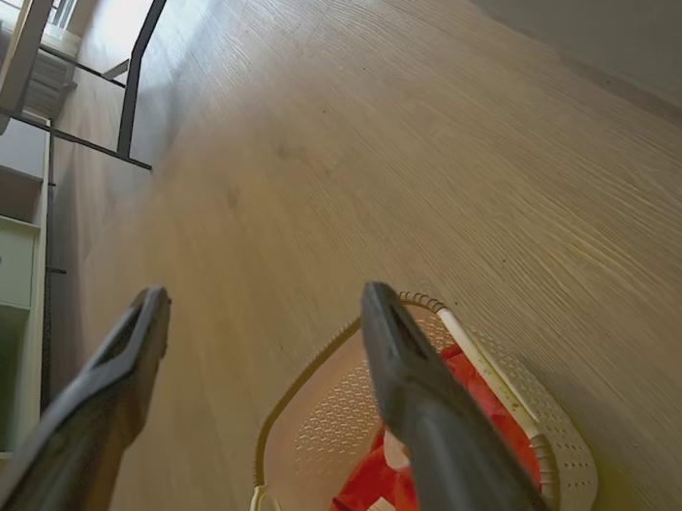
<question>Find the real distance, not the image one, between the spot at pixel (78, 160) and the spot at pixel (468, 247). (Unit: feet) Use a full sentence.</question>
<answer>The Euclidean distance from the spot at pixel (78, 160) to the spot at pixel (468, 247) measures 7.2 feet.</answer>
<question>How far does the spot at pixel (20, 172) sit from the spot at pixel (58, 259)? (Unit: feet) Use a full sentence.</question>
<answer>The spot at pixel (20, 172) lies at a distance from the spot at pixel (58, 259) of about 1.4 feet.</answer>
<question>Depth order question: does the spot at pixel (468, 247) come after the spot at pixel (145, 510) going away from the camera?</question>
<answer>no</answer>
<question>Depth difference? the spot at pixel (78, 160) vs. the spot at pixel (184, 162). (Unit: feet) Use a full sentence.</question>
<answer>The distance from the camera to the spot at pixel (78, 160) exceeds that to the spot at pixel (184, 162) by 3.1 feet.</answer>
